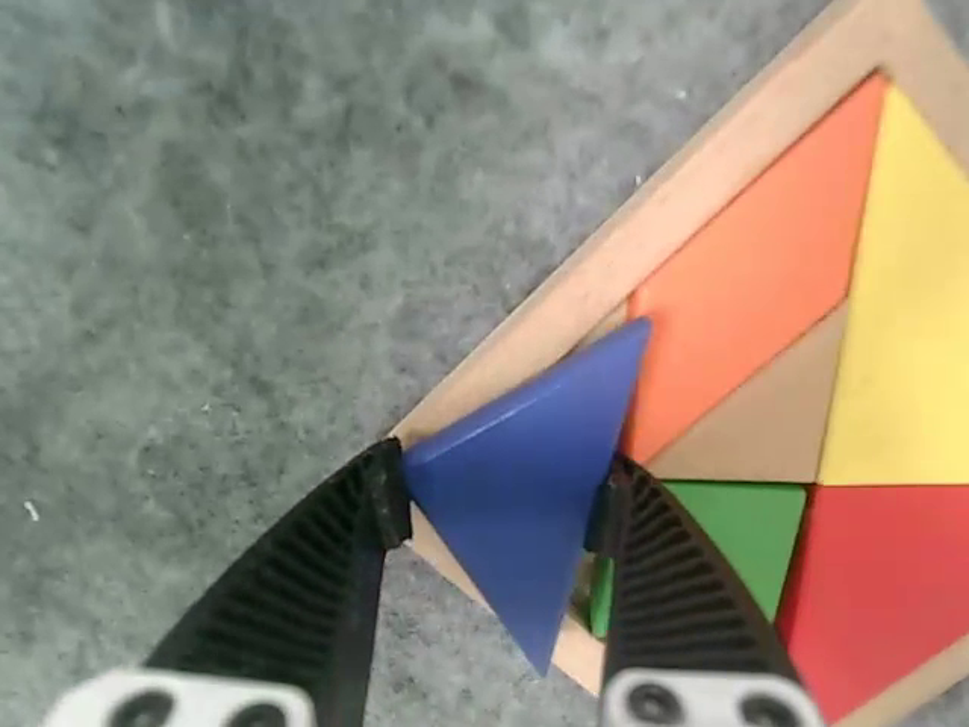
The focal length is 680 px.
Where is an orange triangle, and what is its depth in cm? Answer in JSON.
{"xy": [757, 258], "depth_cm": 11.1}
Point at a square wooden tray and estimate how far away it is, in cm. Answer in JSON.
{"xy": [727, 170], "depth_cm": 10.8}
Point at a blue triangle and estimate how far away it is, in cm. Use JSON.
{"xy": [523, 455], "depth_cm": 11.4}
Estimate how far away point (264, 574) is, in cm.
9.2
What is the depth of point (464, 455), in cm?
11.4
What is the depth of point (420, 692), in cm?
15.2
